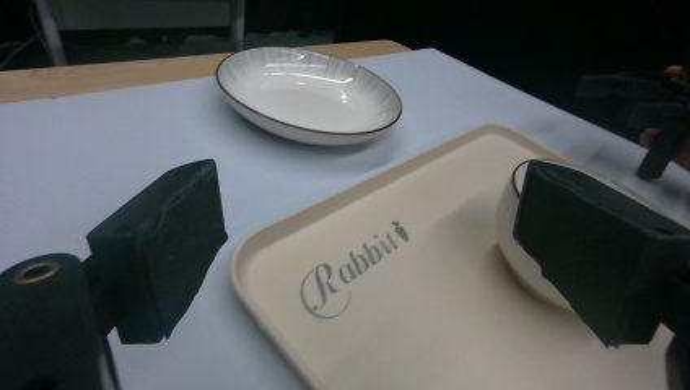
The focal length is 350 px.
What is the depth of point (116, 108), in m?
0.297
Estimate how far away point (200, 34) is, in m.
1.955
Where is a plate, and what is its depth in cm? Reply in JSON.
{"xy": [305, 93], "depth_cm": 38.8}
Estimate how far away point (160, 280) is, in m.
0.064
